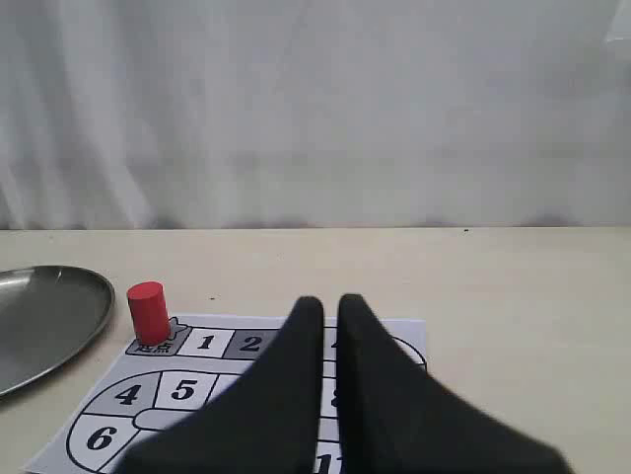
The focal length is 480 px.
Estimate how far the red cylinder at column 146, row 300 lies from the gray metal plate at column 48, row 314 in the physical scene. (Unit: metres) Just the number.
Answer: 0.158
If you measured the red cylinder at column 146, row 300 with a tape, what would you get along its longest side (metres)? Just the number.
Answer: 0.064
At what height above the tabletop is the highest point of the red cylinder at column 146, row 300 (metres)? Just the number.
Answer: 0.056
